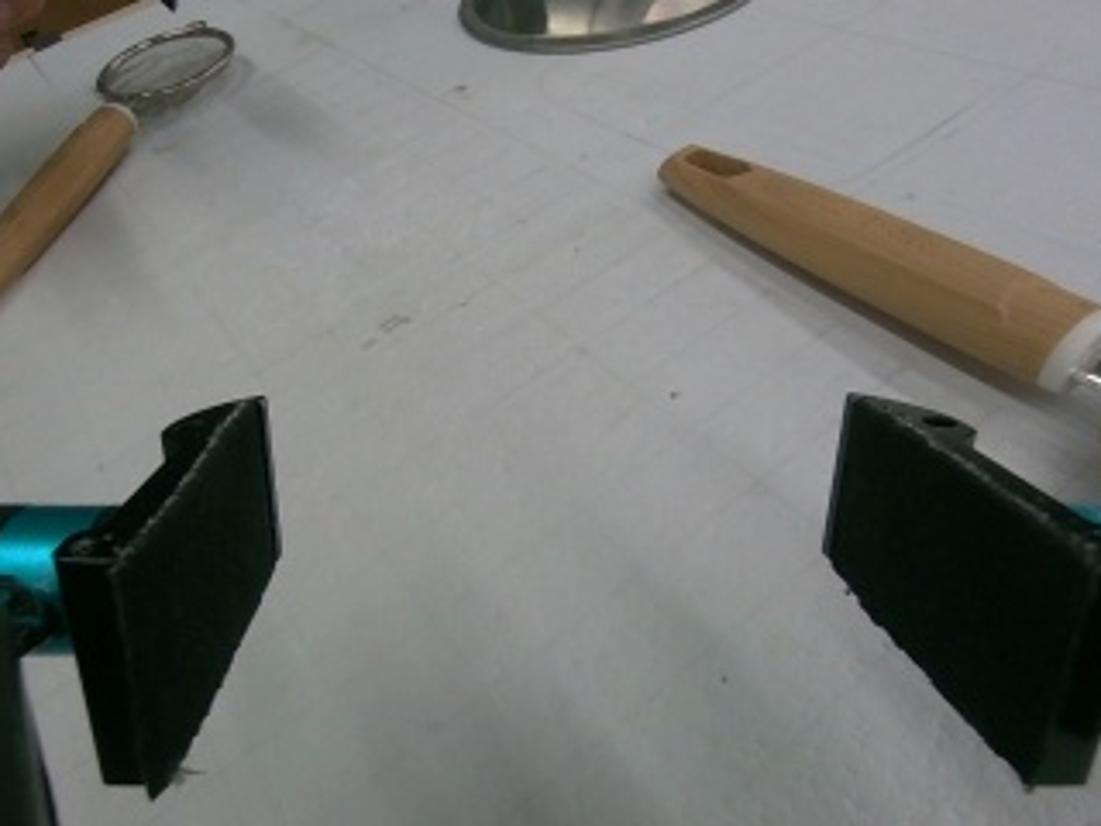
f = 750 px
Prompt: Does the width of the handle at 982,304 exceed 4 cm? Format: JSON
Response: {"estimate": false}

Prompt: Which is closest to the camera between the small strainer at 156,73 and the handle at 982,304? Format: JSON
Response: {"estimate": "handle"}

